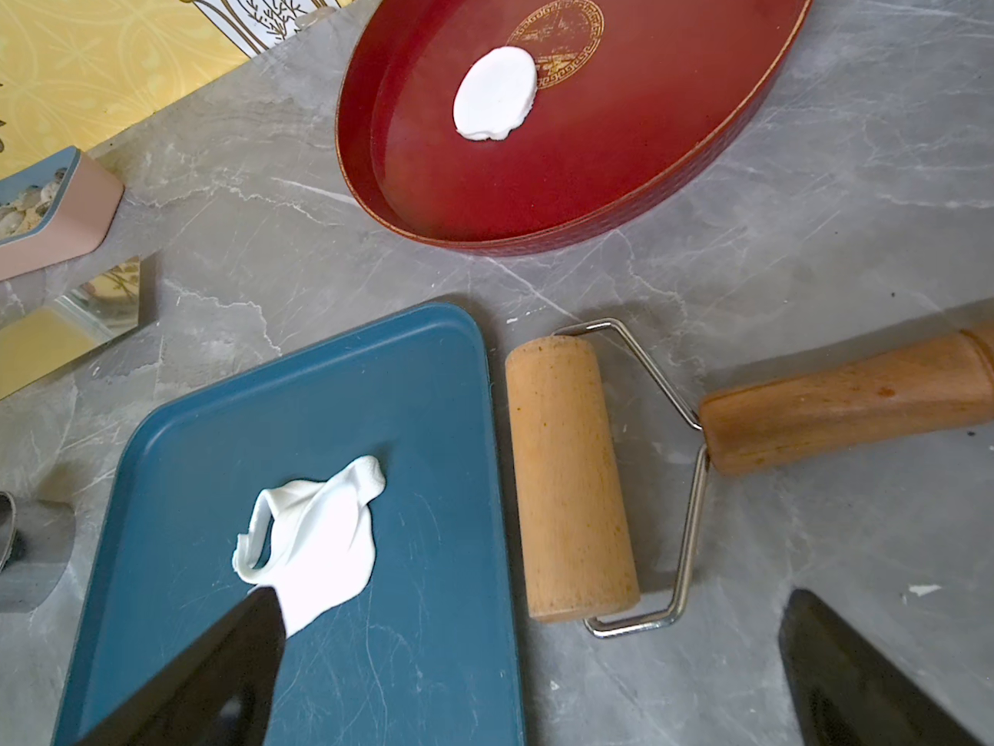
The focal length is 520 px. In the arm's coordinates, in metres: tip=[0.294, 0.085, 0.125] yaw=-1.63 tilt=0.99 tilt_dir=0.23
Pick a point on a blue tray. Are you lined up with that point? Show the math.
Blue tray: at (408, 654)
Spot straight below the gripper: (642, 611)
Offset right in the image ≈ -0.105 m
Offset up in the image ≈ -0.016 m
Image right, in the arm's axes = (cos(yaw), sin(yaw)) = (cos(-1.63), sin(-1.63)) = (-0.059, -0.998)
Image up, in the arm's axes = (-sin(yaw), cos(yaw)) = (0.998, -0.059)
Move = offset right × image right + offset up × image up = -0.105 × (-0.059, -0.998) + (-0.016) × (0.998, -0.059) = (-0.010, 0.106) m
Target = tip + move = (0.294, 0.085) + (-0.010, 0.106) = (0.284, 0.191) m
Distance to move = √((-0.010)² + 0.106²) = 0.106 m
Lined up (within 0.02 m)? 0.106 ≥ 0.02, so no
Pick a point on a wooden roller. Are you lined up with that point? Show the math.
Wooden roller: at (565, 481)
Spot straight below the gripper: (642, 611)
Offset right in the image ≈ -0.020 m
Offset up in the image ≈ 0.039 m
Image right, in the arm's axes = (cos(yaw), sin(yaw)) = (cos(-1.63), sin(-1.63)) = (-0.059, -0.998)
Image up, in the arm's axes = (-sin(yaw), cos(yaw)) = (0.998, -0.059)
Move = offset right × image right + offset up × image up = -0.020 × (-0.059, -0.998) + 0.039 × (0.998, -0.059) = (0.040, 0.018) m
Target = tip + move = (0.294, 0.085) + (0.040, 0.018) = (0.334, 0.103) m
Distance to move = √(0.040² + 0.018²) = 0.044 m
Lined up (within 0.02 m)? 0.044 ≥ 0.02, so no
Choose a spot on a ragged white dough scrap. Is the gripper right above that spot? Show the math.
Ragged white dough scrap: at (319, 542)
Spot straight below the gripper: (642, 611)
Offset right in the image ≈ -0.154 m
Offset up in the image ≈ 0.025 m
Image right, in the arm's axes = (cos(yaw), sin(yaw)) = (cos(-1.63), sin(-1.63)) = (-0.059, -0.998)
Image up, in the arm's axes = (-sin(yaw), cos(yaw)) = (0.998, -0.059)
Move = offset right × image right + offset up × image up = -0.154 × (-0.059, -0.998) + 0.025 × (0.998, -0.059) = (0.034, 0.152) m
Target = tip + move = (0.294, 0.085) + (0.034, 0.152) = (0.328, 0.237) m
Distance to move = √(0.034² + 0.152²) = 0.156 m
Lined up (within 0.02 m)? 0.156 ≥ 0.02, so no
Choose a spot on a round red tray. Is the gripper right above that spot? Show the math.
Round red tray: at (646, 120)
Spot straight below the gripper: (642, 611)
Offset right in the image ≈ 0.020 m
Offset up in the image ≈ 0.217 m
Image right, in the arm's axes = (cos(yaw), sin(yaw)) = (cos(-1.63), sin(-1.63)) = (-0.059, -0.998)
Image up, in the arm's axes = (-sin(yaw), cos(yaw)) = (0.998, -0.059)
Move = offset right × image right + offset up × image up = 0.020 × (-0.059, -0.998) + 0.217 × (0.998, -0.059) = (0.215, -0.033) m
Target = tip + move = (0.294, 0.085) + (0.215, -0.033) = (0.509, 0.052) m
Distance to move = √(0.215² + (-0.033)²) = 0.218 m
Lined up (within 0.02 m)? 0.218 ≥ 0.02, so no
